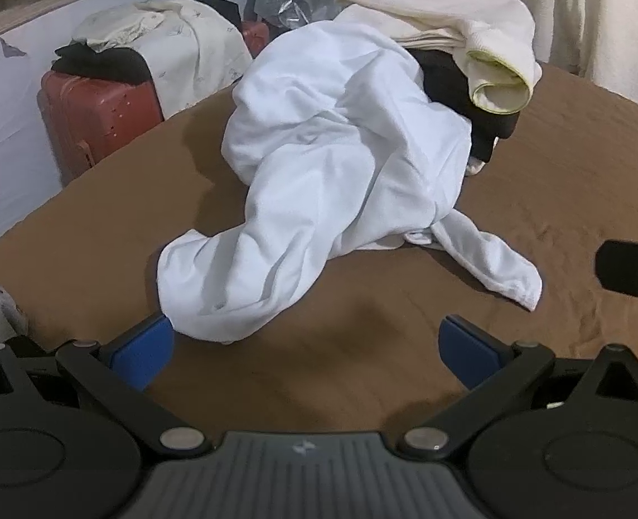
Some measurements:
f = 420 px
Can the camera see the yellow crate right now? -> no
